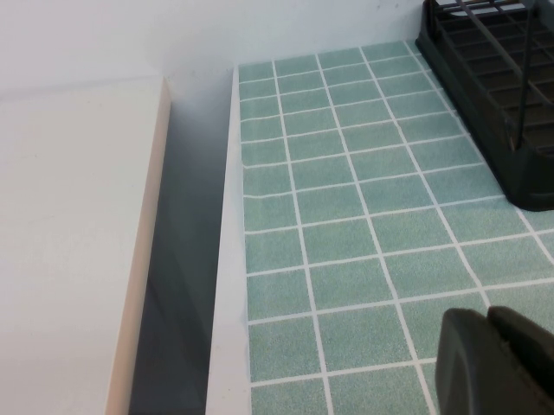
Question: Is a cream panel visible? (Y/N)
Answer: Y

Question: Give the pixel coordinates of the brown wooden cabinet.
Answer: no brown wooden cabinet visible

